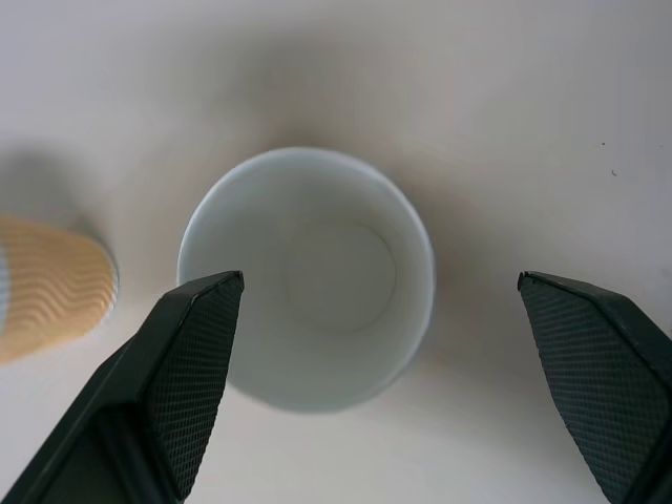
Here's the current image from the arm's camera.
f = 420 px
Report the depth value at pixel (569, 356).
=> 8.3 cm
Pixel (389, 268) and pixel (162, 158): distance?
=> 13.2 cm
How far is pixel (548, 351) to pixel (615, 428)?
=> 2.4 cm
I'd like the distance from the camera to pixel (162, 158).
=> 21.7 cm
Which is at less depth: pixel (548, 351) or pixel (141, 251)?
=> pixel (548, 351)
